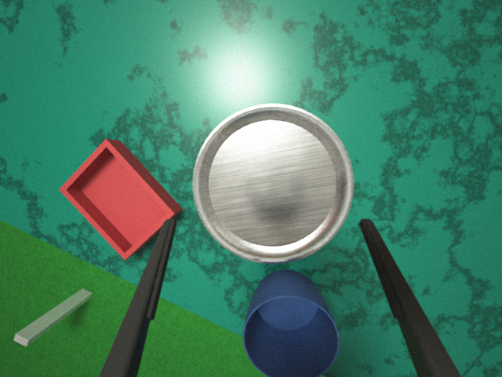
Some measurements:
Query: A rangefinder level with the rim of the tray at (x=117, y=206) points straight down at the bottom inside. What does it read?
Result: about 2.0cm
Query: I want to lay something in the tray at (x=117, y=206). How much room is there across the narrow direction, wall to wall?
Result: about 8.0cm
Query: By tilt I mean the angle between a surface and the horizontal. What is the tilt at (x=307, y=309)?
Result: about 0 deg
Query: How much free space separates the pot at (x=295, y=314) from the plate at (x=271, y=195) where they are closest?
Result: about 1.4cm
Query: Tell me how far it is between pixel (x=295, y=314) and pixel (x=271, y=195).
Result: about 16.4cm
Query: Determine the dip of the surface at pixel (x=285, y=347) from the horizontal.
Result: about 83 deg
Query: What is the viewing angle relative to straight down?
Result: about 9 deg
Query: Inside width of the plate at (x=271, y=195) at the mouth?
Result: about 18.7cm
